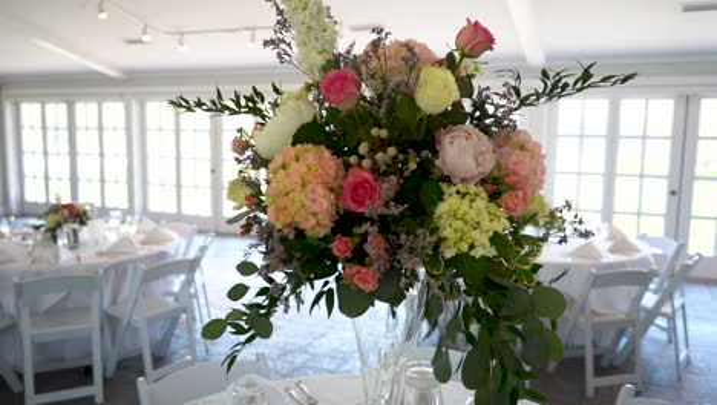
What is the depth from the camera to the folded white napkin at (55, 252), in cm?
393.1
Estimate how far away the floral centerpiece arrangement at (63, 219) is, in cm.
415.4
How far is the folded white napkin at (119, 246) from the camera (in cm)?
411.7
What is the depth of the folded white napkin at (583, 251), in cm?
409.4
